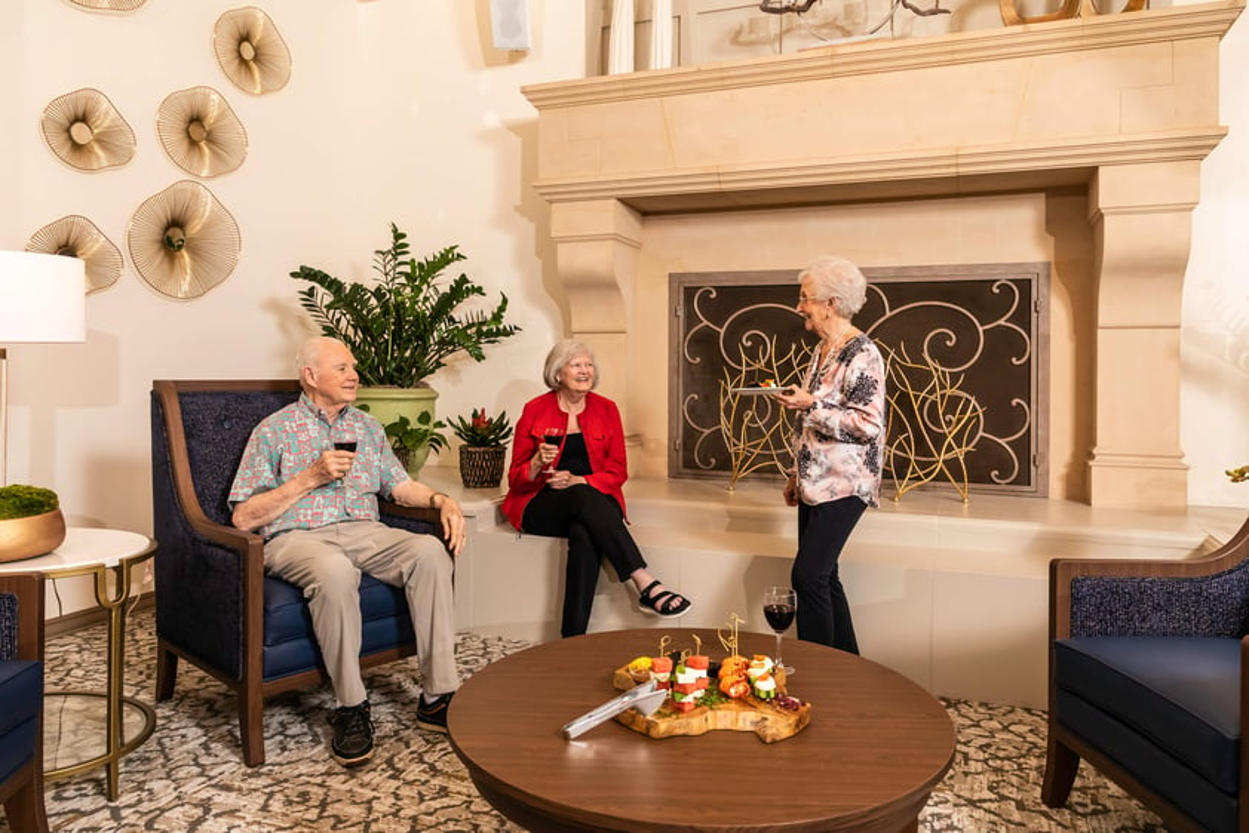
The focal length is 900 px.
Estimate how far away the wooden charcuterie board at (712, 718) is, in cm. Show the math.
Endpoints: (617, 716), (808, 723)
Actual size ≈ 34.1 cm
Apparent size = √((808 - 617)² + (723 - 716)²) = 191 px
Depth = focal length · actual size / apparent size = 900 · 34.1 / 191 = 160.7 cm
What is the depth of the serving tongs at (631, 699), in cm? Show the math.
Endpoints: (567, 739), (667, 690)
Actual size ≈ 19.7 cm
Apparent size = √((667 - 567)² + (739 - 690)²) = 111 px
Depth = focal length · actual size / apparent size = 900 · 19.7 / 111 = 159.7 cm
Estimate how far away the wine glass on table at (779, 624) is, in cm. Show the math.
Endpoints: (778, 587), (778, 671)
Actual size ≈ 16.2 cm
Apparent size = 671 - 587 = 84 px
Depth = focal length · actual size / apparent size = 900 · 16.2 / 84 = 173.6 cm
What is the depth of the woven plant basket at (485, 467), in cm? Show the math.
Endpoints: (458, 466), (505, 466)
Actual size ≈ 20.3 cm
Apparent size = 505 - 458 = 47 px
Depth = focal length · actual size / apparent size = 900 · 20.3 / 47 = 388.7 cm
